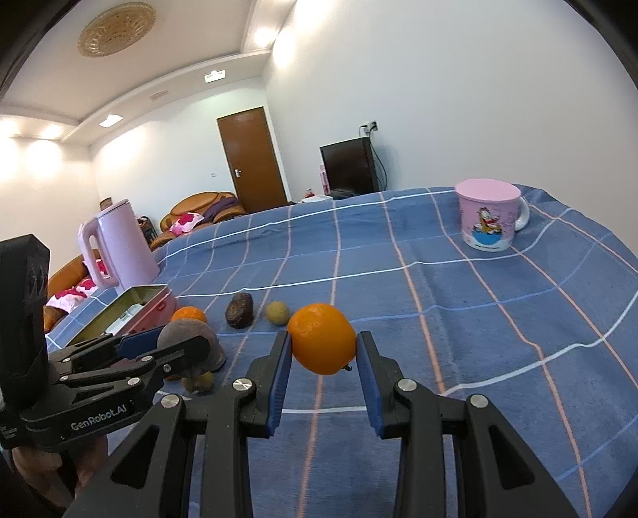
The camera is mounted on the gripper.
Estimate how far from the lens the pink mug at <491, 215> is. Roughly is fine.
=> 258 mm
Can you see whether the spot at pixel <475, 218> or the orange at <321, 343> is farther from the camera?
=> the spot at pixel <475, 218>
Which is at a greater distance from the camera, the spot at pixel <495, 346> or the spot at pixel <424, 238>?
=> the spot at pixel <424, 238>
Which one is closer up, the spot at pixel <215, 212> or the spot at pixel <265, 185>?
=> the spot at pixel <215, 212>
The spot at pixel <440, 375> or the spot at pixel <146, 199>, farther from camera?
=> the spot at pixel <146, 199>
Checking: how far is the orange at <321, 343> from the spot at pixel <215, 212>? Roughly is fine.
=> 3687 mm
